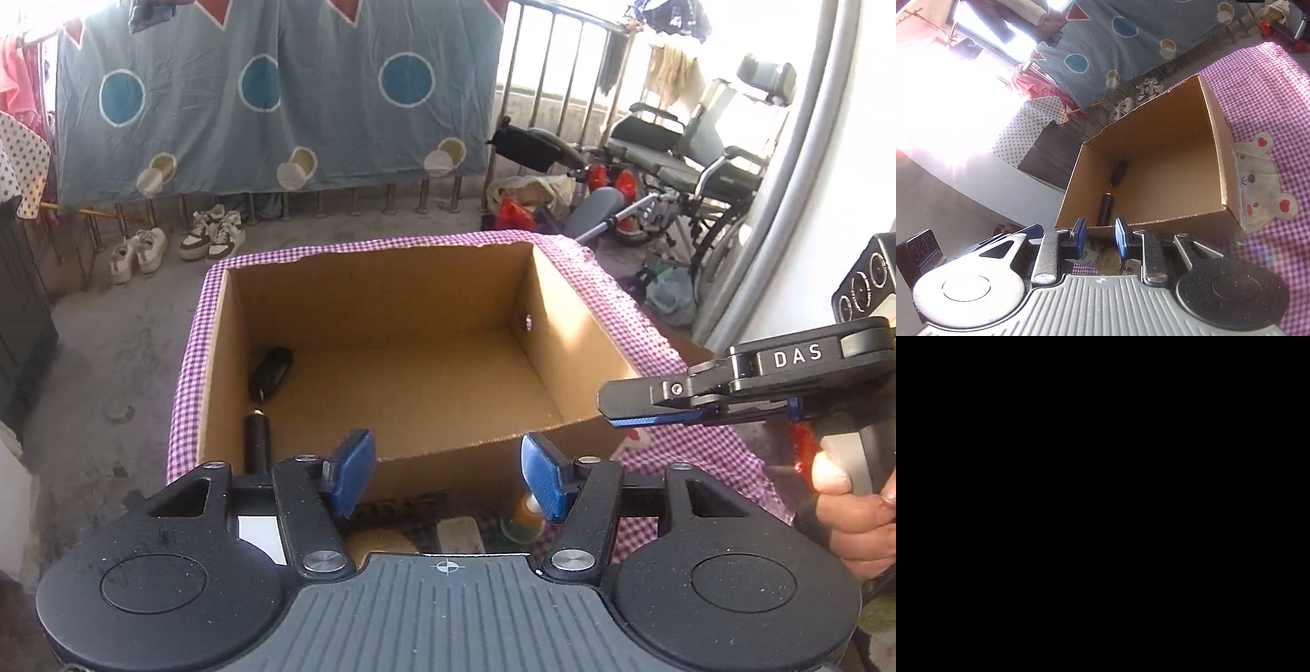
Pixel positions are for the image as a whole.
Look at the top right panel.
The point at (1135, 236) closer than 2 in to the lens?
no
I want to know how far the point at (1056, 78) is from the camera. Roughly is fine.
63 in
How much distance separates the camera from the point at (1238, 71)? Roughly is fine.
11 in
